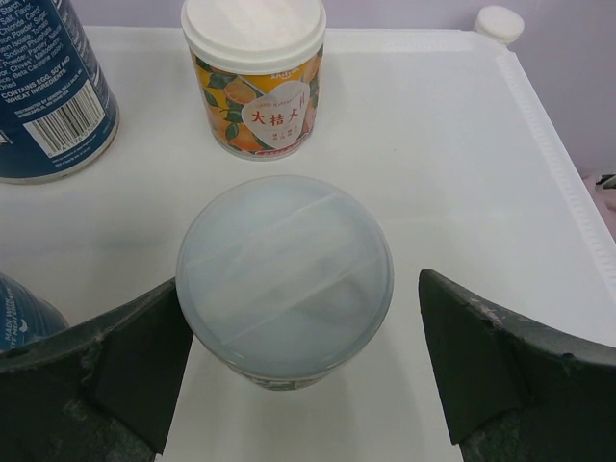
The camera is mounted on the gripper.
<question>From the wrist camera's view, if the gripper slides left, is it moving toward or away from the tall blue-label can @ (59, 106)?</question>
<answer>Toward.</answer>
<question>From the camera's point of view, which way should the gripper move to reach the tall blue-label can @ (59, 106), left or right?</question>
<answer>Left.</answer>
